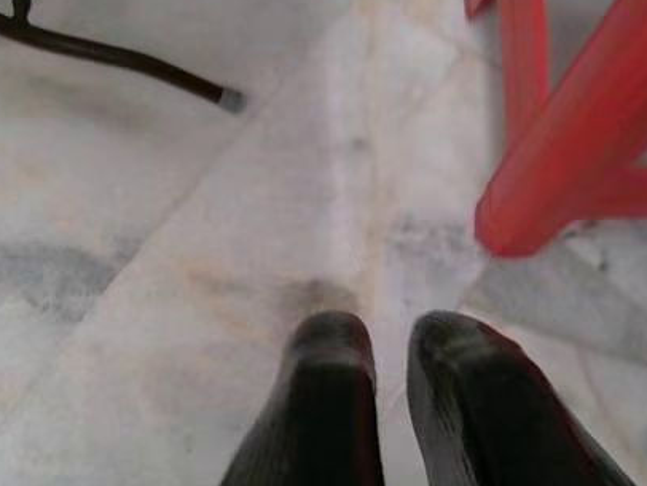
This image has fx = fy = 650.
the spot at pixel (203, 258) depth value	0.708 m.
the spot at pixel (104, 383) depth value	0.666 m.
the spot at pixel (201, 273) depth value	0.703 m.
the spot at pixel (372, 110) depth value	0.764 m.
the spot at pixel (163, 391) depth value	0.662 m.
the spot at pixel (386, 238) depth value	0.715 m.
